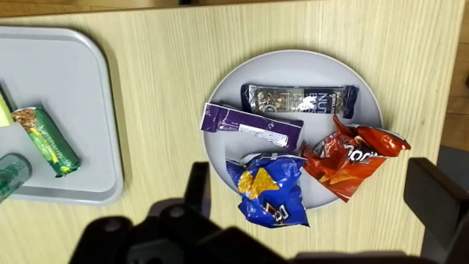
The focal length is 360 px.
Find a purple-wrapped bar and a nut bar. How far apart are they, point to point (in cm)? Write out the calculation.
Purple-wrapped bar: pixel (222, 119), depth ≈ 52.3 cm
Nut bar: pixel (264, 99), depth ≈ 51.3 cm
Gap across the image ≈ 6.6 cm
Depth gap = 52.3 - 51.3 = 1.0 cm
Straight-line distance = sqrt(gap across the image^2 + depth gap^2) = sqrt(6.6^2 + 1.0^2) = 6.7 cm
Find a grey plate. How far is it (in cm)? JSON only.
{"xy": [284, 68], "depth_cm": 50.8}
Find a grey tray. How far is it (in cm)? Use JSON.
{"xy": [43, 61], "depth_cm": 54.8}
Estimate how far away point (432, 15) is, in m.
0.459
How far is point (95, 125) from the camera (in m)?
0.585
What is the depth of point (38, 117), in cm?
56.8
